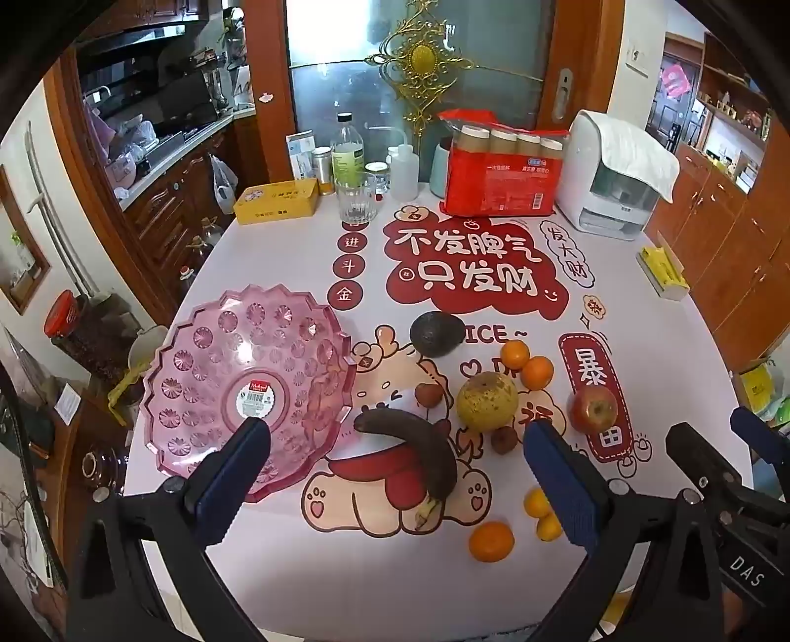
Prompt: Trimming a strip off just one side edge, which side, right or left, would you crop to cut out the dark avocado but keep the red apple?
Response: left

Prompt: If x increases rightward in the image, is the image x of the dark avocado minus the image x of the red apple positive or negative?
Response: negative

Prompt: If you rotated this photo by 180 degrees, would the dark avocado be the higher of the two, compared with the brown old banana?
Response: no

